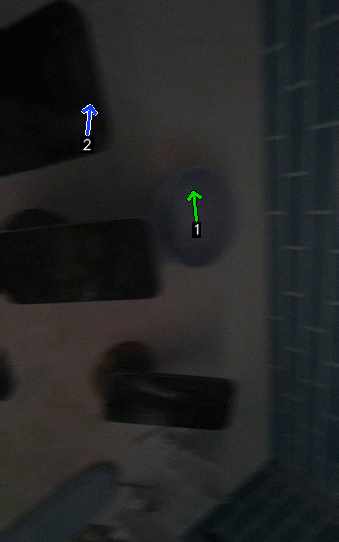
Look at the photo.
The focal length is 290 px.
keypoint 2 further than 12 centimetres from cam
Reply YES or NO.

YES.

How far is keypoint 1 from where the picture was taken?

Around 39.3 centimetres.

